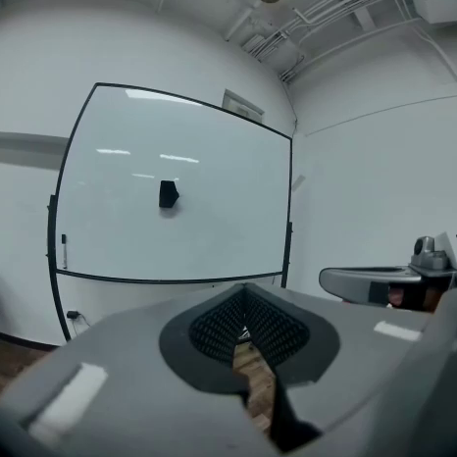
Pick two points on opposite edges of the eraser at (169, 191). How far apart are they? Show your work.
Real size ≈ 11.1 cm
Edge pixels: (169, 180), (169, 208)
Size in pixels = 208 - 180 = 28 px
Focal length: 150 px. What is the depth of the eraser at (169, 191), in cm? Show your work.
Distance = focal length * real size / size in pixels = 150 * 11.1 / 28 = 59.5 cm
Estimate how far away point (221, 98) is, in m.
1.04
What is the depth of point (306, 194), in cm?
145.4
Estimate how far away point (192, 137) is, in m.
0.63
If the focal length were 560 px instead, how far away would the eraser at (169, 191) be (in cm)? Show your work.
Distance = focal length * real size / size in pixels = 560 * 11.1 / 28 = 222.0 cm
